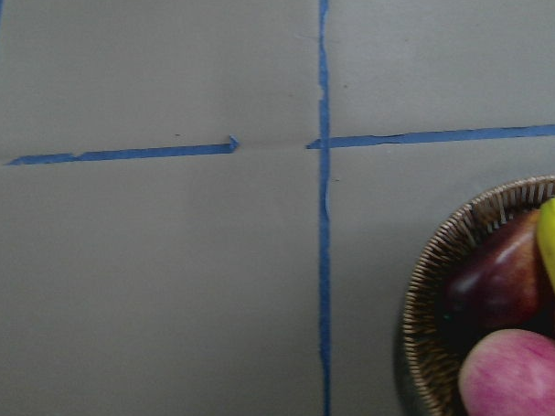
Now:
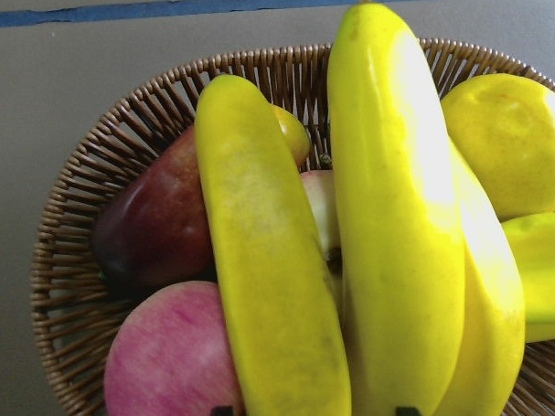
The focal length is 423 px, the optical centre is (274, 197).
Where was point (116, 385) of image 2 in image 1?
[488, 389]
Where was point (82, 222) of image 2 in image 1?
[427, 281]
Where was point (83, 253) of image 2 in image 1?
[428, 301]
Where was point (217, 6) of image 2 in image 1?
[504, 134]
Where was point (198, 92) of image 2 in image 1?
[510, 200]
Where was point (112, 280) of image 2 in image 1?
[456, 321]
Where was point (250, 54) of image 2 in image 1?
out of view
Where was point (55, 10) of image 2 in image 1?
[389, 135]
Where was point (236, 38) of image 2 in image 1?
[519, 157]
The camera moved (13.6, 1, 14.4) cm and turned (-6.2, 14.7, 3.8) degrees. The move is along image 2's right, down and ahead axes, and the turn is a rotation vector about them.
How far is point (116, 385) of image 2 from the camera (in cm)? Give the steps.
In image 1: (488, 389)
Lens distortion: small
Without the rotation = (488, 389) rotated by (6.2, -14.7, -3.8) degrees = (369, 313)
Parallax in x = 369 - 116 = 253 px
Pixels from centre = 369 - 274 = 95 px
Depth = (focal length · move right - pixels from centre · move ahead) / parallax = (423 · 13.6 - 95 · 14.4) / 253 = (5752.8 - 1368) / 253 = 4384.8 / 253 = 17.3 cm
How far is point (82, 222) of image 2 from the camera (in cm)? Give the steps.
In image 1: (427, 281)
Lens distortion: small
Without the rotation = (427, 281) rotated by (6.2, -14.7, -3.8) degrees = (314, 225)
Parallax in x = 314 - 82 = 232 px
Pixels from centre = 314 - 274 = 40 px
Depth = (focal length · move right - pixels from centre · move ahead) / parallax = (423 · 13.6 - 40 · 14.4) / 232 = (5752.8 - 576) / 232 = 5176.8 / 232 = 22.3 cm
